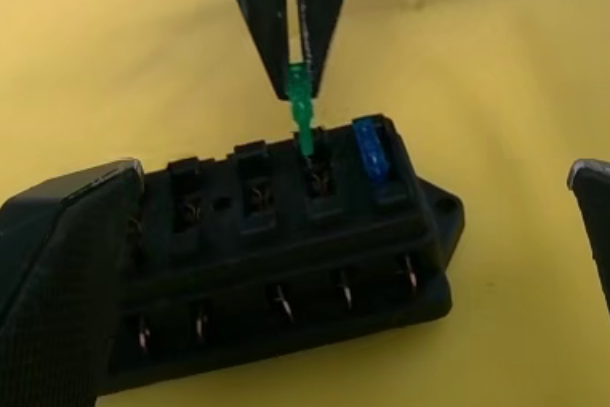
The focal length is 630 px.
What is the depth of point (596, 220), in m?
0.095
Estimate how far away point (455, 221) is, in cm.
15.4
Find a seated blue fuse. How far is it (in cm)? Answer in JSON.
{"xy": [370, 148], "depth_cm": 14.3}
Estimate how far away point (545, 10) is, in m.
0.226
